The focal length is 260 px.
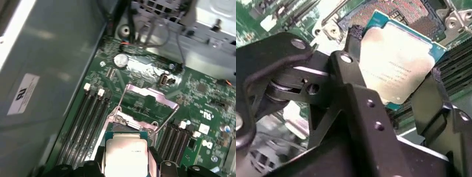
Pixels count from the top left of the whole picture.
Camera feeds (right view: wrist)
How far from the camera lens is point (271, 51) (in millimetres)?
95

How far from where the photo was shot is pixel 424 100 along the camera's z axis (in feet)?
0.467

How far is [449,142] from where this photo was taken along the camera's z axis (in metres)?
0.103

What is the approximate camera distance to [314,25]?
19.3 centimetres

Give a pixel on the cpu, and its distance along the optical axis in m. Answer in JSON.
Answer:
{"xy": [404, 56], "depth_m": 0.142}

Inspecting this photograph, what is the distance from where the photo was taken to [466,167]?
0.082 m

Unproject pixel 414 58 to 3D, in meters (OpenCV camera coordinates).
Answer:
(0.034, -0.017, 0.142)

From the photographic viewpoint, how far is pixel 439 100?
12.8 cm

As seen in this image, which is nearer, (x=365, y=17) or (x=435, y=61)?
(x=435, y=61)

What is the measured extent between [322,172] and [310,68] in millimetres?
50

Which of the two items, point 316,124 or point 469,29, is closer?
point 316,124

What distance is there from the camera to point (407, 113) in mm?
233

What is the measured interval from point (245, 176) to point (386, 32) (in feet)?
0.319

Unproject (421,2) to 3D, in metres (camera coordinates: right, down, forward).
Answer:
(0.046, -0.059, 0.173)

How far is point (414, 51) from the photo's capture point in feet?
0.460

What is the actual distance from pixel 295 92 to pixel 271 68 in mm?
21

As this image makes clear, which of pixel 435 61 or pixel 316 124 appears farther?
pixel 435 61

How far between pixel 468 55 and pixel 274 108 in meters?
0.151
